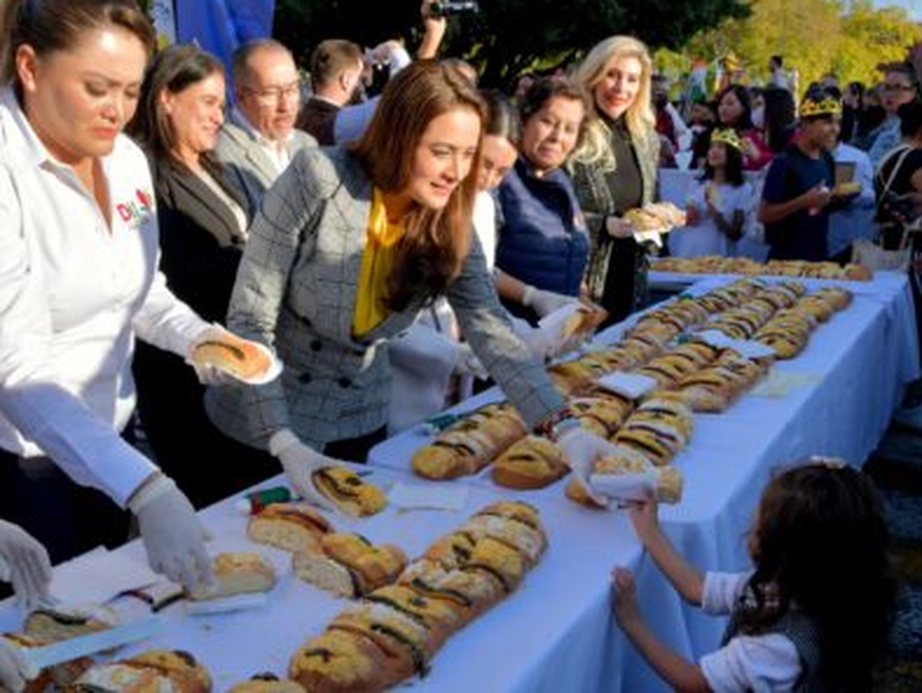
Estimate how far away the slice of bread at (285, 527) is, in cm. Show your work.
Opposite edges: (252, 514), (332, 532)
Physical span ≈ 15.2 cm
Span in the image = √((332 − 252)² + (532 − 514)²) = 82 px
Focal length ≈ 930 px
Depth = focal length × physical span ÷ span in the image = 930 × 15.2 ÷ 82 = 172.4 cm
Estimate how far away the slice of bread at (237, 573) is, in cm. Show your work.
Opposite edges: (186, 589), (276, 578)
Physical span ≈ 15.0 cm
Span in the image = √((276 − 186)² + (589 − 578)²) = 91 px
Depth = focal length × physical span ÷ span in the image = 930 × 15.0 ÷ 91 = 153.3 cm
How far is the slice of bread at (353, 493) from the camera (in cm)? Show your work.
Opposite edges: (314, 470), (379, 512)
Physical span ≈ 15.5 cm
Span in the image = √((379 − 314)² + (512 − 470)²) = 77 px
Depth = focal length × physical span ÷ span in the image = 930 × 15.5 ÷ 77 = 187.2 cm
